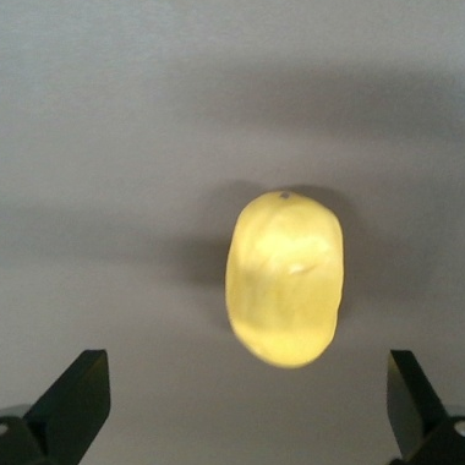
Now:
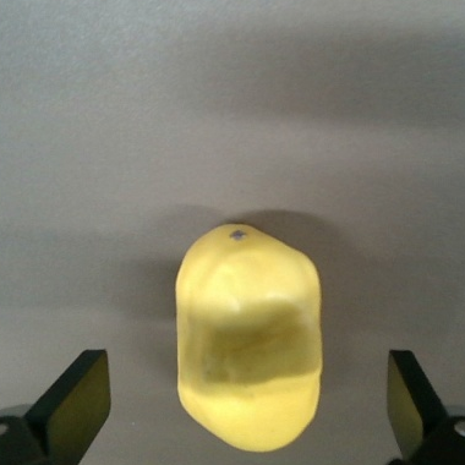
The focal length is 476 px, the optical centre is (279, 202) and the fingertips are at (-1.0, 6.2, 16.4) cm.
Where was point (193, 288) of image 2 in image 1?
[253, 232]
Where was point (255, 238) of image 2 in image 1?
[298, 198]
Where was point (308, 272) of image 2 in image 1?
[336, 226]
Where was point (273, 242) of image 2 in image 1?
[312, 202]
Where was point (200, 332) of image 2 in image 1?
[259, 268]
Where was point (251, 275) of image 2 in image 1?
[298, 223]
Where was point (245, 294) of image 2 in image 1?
[294, 236]
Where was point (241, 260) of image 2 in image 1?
[291, 211]
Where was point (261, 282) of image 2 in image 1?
[305, 227]
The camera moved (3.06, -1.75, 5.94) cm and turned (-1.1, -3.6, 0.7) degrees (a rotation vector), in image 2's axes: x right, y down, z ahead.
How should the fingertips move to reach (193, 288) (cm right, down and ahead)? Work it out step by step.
Match in image 1: (253, 232)
Lens distortion: small
Corrected for the turn = (253, 232) rotated by (1.1, 3.6, -0.7) degrees = (283, 223)
Shift in x = 283 − 193 = 90 px
Pixels from centre = 283 − 279 = 4 px
Depth = (focal length × move right − pixels from centre × move ahead) ÷ shift = (476 × 3.06 − 4 × 5.94) ÷ 90 = (1456.56 − 23.76) ÷ 90 = 1432.8 ÷ 90 = 15.9 cm
Right of the camera = (x − centre x) × depth ÷ focal length = (193 − 279) × 15.9 ÷ 476 = -2.9 cm
Down from the camera = (y − centre y) × depth ÷ focal length = (288 − 202) × 15.9 ÷ 476 = 2.9 cm
From the fingertips = (right, down, depth) − fingertips = (-2.9, 2.9, 15.9) − (-1.0, 6.2, 16.4) = (-1.9, -3.3, -0.5) cm
Between the fingers? no
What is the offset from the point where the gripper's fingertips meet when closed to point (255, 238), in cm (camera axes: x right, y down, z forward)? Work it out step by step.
Match in image 1: (298, 198)
Lens distortion: small
Corrected for the turn = (298, 198) rotated by (1.1, 3.6, -0.7) degrees = (328, 188)
Shift in x = 328 − 255 = 73 px
Pixels from centre = 328 − 279 = 49 px
Depth = (focal length × move right − pixels from centre × move ahead) ÷ shift = (476 × 3.06 − 49 × 5.94) ÷ 73 = (1456.56 − 291.06) ÷ 73 = 1165.5 ÷ 73 = 16.0 cm
Right of the camera = (x − centre x) × depth ÷ focal length = (255 − 279) × 16.0 ÷ 476 = -0.8 cm
Down from the camera = (y − centre y) × depth ÷ focal length = (238 − 202) × 16.0 ÷ 476 = 1.2 cm
From the fingertips = (right, down, depth) − fingertips = (-0.8, 1.2, 16.0) − (-1.0, 6.2, 16.4) = (0.2, -5.0, -0.4) cm
Between the fingers? no
